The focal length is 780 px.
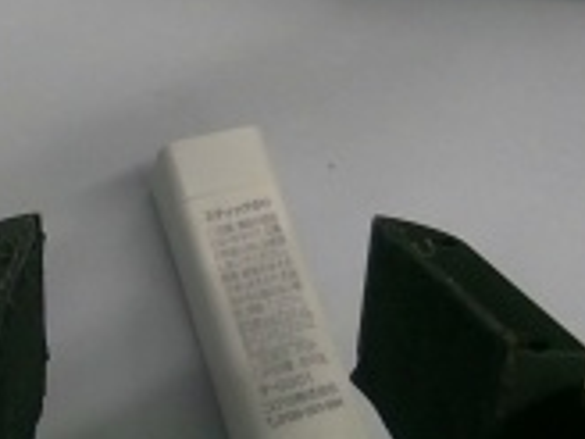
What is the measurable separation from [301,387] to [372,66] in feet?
0.268

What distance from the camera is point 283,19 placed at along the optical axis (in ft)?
0.586

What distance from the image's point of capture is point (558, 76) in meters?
0.194

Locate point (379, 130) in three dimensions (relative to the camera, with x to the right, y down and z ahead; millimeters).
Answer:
(18, -19, 177)

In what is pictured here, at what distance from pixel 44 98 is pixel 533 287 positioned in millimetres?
110

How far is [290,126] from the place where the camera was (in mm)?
171

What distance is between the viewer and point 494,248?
0.574ft

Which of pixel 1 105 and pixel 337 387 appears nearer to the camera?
pixel 337 387

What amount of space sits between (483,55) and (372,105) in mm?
31

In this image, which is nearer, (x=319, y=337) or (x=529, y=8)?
(x=319, y=337)

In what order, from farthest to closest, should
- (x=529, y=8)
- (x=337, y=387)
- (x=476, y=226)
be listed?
(x=529, y=8) → (x=476, y=226) → (x=337, y=387)

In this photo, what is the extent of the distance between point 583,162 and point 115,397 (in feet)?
0.381

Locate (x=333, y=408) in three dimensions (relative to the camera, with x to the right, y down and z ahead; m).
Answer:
(0.006, 0.031, 0.131)

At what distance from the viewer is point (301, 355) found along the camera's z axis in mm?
133

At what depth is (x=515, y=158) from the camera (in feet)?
0.602

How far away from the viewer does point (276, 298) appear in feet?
0.444

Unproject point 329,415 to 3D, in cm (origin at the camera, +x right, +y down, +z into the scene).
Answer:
(0.6, 3.2, 13.0)

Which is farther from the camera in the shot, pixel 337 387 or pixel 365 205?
pixel 365 205

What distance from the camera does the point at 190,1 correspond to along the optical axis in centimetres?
17.3

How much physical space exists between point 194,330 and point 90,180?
0.121 feet

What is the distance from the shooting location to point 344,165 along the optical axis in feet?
0.562

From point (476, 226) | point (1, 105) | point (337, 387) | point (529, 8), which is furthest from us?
point (529, 8)

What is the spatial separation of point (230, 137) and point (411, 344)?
64 millimetres
